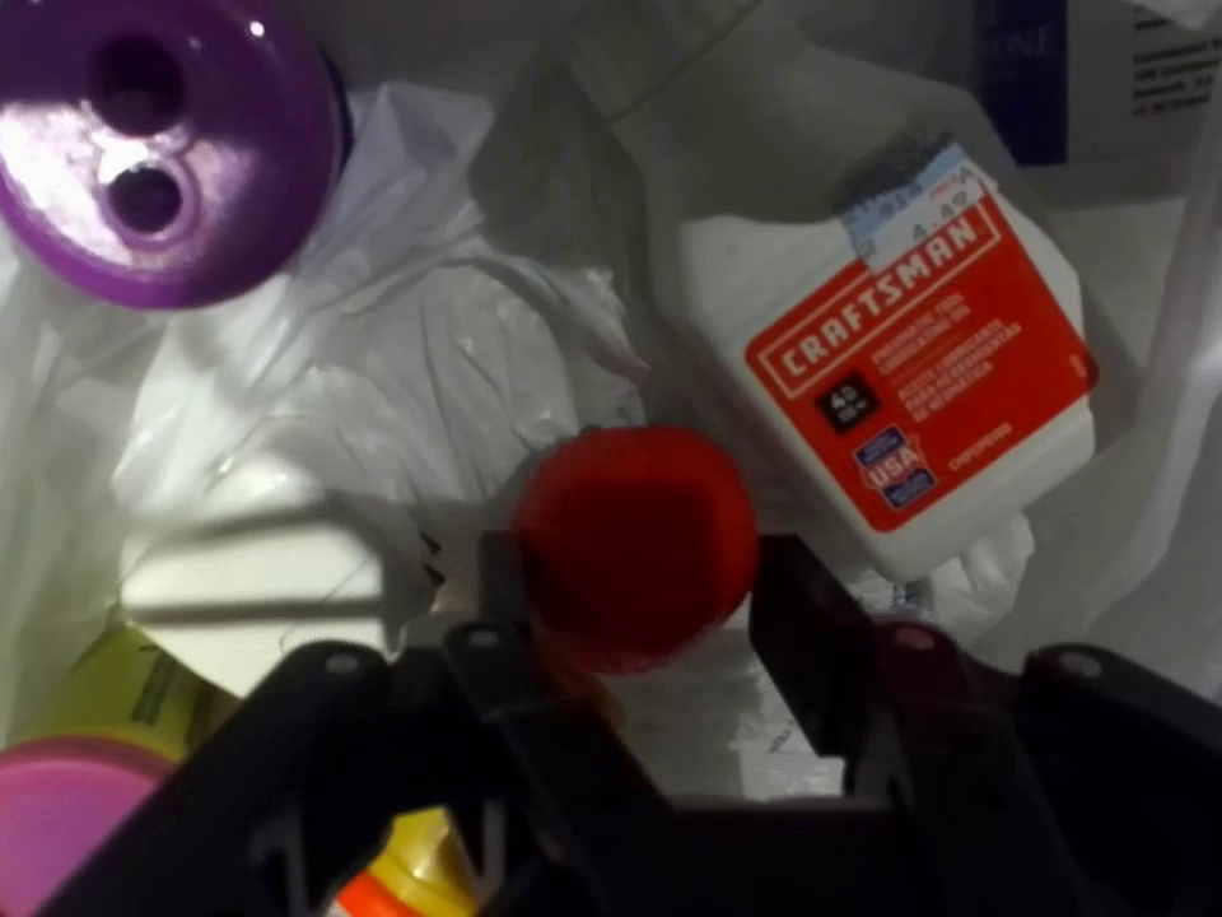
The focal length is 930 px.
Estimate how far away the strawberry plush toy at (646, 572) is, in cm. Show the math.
True size ≈ 4.1 cm
Endpoints: (609, 429), (669, 657)
Size in the image = √((669 - 609)² + (657 - 429)²) = 236 px
Distance from the camera = focal length · true size / size in the image = 930 · 4.1 / 236 = 16.2 cm
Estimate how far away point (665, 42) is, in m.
0.14
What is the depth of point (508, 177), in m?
0.17
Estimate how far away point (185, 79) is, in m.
0.11
